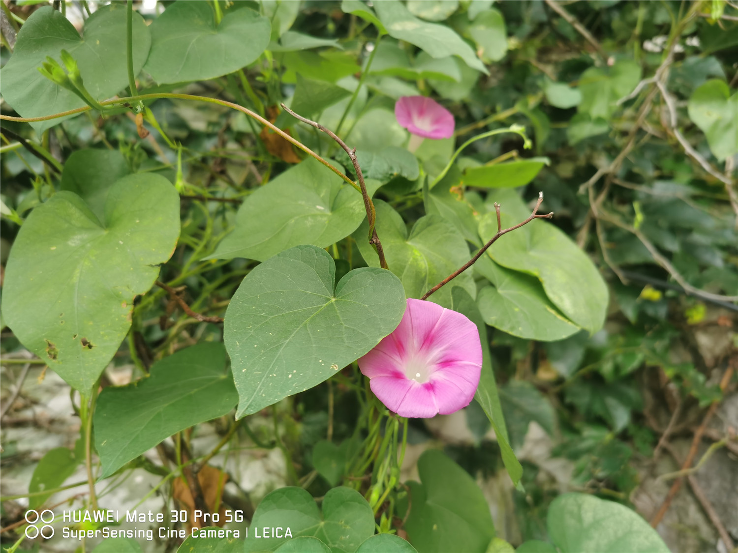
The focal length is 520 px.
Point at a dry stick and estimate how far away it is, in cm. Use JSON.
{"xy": [361, 184], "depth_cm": 23.8}
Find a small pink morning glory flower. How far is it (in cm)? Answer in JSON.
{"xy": [426, 362], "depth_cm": 26.0}
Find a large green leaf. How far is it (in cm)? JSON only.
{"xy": [488, 383], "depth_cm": 29.1}
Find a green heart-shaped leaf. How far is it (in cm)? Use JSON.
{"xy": [305, 324], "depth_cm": 22.3}
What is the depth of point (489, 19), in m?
0.48
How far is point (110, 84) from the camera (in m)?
0.27
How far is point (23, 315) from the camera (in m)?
0.25
